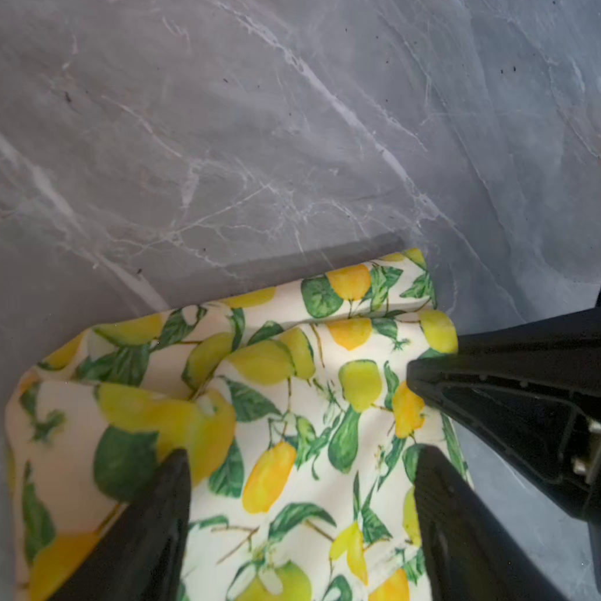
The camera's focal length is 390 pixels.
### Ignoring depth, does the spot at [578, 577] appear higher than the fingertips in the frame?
no

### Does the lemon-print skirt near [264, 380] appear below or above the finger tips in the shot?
above

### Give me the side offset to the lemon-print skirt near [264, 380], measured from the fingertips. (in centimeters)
left by 1.6

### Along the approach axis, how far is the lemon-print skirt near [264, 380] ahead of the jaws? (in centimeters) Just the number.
4.2

